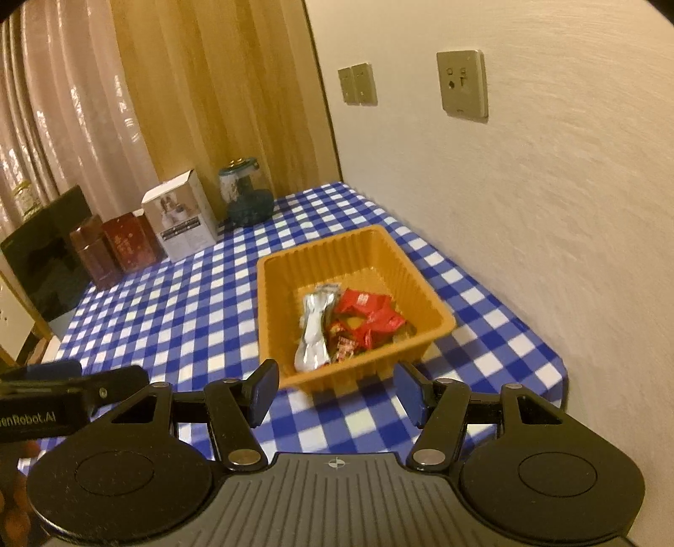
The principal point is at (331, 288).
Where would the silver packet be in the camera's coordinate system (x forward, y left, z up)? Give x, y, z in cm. (37.8, 2.8, -7.7)
